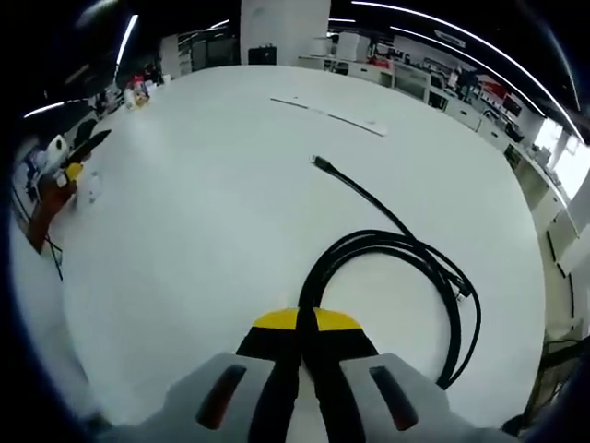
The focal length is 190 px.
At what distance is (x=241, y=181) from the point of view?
0.706 ft

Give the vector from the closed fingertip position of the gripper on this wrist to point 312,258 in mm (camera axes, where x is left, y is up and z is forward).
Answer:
(6, 27, 34)

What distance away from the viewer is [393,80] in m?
1.43

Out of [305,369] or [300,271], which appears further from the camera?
[300,271]

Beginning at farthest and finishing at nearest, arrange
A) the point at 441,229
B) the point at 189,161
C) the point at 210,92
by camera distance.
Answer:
the point at 210,92 > the point at 189,161 > the point at 441,229

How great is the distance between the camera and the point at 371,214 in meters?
0.20

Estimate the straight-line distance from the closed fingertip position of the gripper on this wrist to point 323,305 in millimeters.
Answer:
12

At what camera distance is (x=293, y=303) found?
0.453 ft

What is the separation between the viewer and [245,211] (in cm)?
18.8

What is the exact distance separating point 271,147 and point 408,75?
6.359ft

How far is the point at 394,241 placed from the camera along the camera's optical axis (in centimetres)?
17.1

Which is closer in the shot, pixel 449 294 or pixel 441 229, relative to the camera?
pixel 449 294

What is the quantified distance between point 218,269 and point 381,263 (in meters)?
0.14

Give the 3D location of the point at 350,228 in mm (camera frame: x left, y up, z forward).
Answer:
(-43, -3, 184)

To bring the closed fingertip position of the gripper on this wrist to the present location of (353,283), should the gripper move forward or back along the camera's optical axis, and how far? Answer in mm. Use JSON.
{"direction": "forward", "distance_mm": 22}

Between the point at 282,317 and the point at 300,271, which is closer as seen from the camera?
the point at 282,317

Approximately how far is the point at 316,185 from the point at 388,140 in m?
0.20

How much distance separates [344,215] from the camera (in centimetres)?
19.3

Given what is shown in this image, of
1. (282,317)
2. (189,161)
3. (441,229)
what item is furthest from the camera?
(189,161)

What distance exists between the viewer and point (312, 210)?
0.19 m

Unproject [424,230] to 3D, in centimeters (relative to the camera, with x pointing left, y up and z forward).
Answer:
(-13.2, -0.5, 18.9)

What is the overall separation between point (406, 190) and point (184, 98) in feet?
2.50

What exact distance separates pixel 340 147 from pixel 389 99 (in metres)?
0.50

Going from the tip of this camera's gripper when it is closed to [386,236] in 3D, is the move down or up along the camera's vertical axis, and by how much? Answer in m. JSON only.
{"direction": "up", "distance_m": 0.045}

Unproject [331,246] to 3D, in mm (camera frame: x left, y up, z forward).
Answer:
(-22, -18, 166)

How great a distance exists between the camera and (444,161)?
0.978 feet

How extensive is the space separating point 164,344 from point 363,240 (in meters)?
0.20
